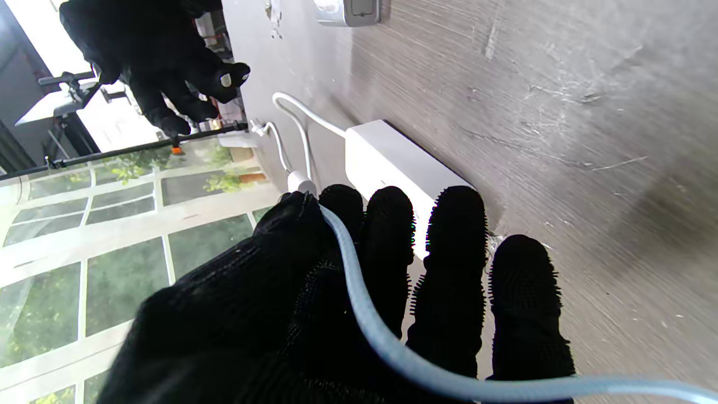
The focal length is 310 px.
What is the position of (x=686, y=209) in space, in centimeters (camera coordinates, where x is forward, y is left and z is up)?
(9.3, -10.4, 0.2)

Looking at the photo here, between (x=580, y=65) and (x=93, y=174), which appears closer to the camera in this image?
(x=580, y=65)

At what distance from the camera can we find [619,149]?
10.5cm

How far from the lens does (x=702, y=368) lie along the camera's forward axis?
0.101 meters

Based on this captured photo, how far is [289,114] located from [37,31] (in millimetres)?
3087

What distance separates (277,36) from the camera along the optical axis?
0.427m

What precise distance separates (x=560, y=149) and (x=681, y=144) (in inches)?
1.45

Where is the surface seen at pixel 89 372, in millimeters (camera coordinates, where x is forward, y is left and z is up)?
(524, 454, -274)

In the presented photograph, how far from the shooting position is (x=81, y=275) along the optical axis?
0.623 metres

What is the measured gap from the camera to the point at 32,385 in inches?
19.81

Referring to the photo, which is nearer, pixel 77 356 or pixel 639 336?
pixel 639 336

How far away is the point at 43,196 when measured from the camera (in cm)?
77.6

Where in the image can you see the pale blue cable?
(359, 314)

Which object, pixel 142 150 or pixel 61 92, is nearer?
pixel 142 150

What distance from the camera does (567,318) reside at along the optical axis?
0.468 feet

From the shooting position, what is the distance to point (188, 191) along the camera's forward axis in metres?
0.810

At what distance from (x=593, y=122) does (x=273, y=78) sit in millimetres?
500

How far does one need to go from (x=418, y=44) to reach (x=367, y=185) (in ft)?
0.319
